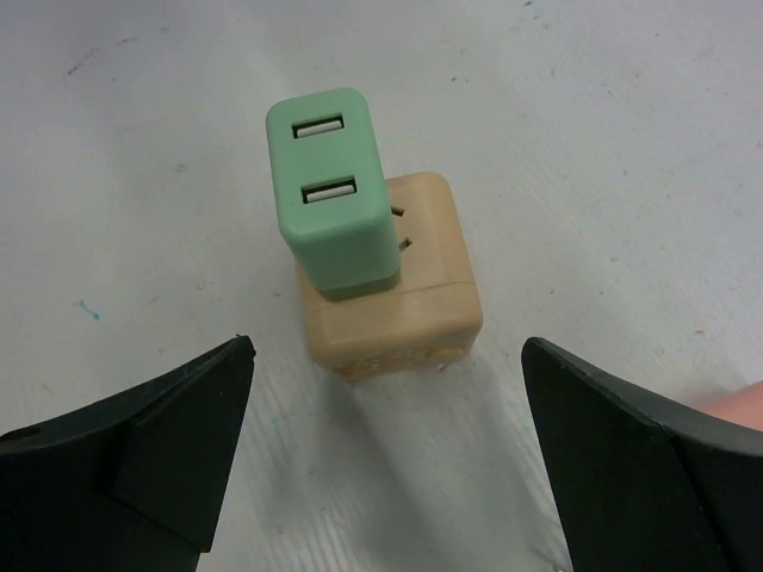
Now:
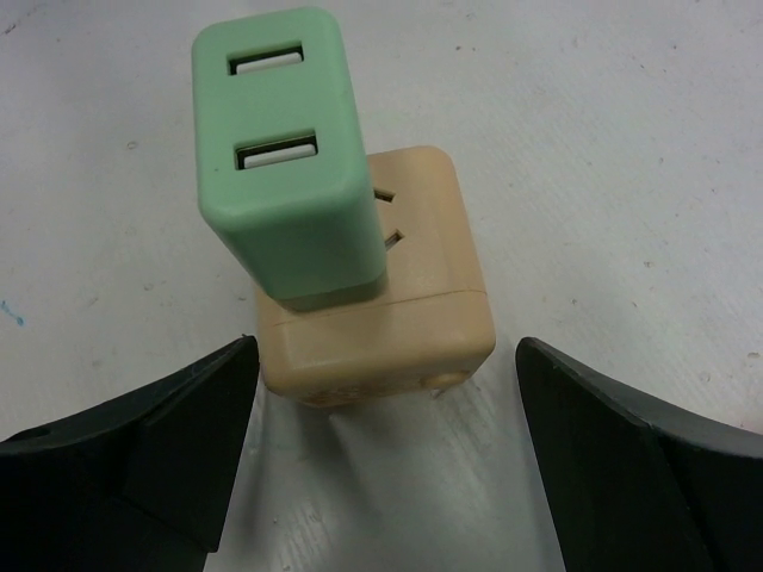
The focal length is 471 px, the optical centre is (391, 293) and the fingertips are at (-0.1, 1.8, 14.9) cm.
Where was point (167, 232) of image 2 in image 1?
[212, 239]
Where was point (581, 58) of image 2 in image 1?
[558, 86]
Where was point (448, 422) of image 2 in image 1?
[451, 390]
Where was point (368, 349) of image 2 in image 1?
[386, 327]
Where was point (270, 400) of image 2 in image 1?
[304, 375]
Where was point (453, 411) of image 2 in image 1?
[454, 382]
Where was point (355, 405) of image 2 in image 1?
[374, 377]
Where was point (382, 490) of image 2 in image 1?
[397, 446]
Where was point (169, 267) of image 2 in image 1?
[216, 269]
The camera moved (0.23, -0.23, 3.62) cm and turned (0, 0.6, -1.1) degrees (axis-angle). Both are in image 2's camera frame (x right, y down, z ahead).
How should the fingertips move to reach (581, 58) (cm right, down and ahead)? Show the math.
In image 1: (558, 86)
Lens distortion: small
Without the rotation = (558, 86) rotated by (0, -0.6, 1.1) degrees = (556, 90)
Parallax in y = 90 - 58 = 32 px
Pixels from centre = 90 - 293 = -203 px
Depth = (focal length · move down - pixels from centre · move ahead) / parallax = (471 · (-0.23) - (-203) · 3.62) / 32 = (-108.33 - (-734.86)) / 32 = 626.53 / 32 = 19.6 cm
Right of the camera ≈ 8.0 cm
Down from the camera ≈ -9.9 cm
Offset = (right, down, depth) - fingertips = (8.0, -9.9, 19.6) - (-0.1, 1.8, 14.9) = (8.1, -11.7, 4.7) cm
Is that point where the fingertips would close? no
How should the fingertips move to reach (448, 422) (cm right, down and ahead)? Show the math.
In image 1: (451, 390)
Lens distortion: small
Without the rotation = (451, 390) rotated by (0, -0.6, 1.1) degrees = (444, 391)
Parallax in y = 391 - 422 = -31 px
Pixels from centre = 391 - 293 = 98 px
Depth = (focal length · move down - pixels from centre · move ahead) / parallax = (471 · (-0.23) - 98 · 3.62) / (-31) = (-108.33 - 354.76) / (-31) = -463.09 / (-31) = 14.9 cm
Right of the camera = (x - centre x) · depth / focal length = (448 - 391) · 14.9 / 471 = 1.8 cm
Down from the camera = (y - centre y) · depth / focal length = (422 - 293) · 14.9 / 471 = 4.1 cm
Offset = (right, down, depth) - fingertips = (1.8, 4.1, 14.9) - (-0.1, 1.8, 14.9) = (1.9, 2.3, 0.0) cm
Is that point where the fingertips would close? maybe
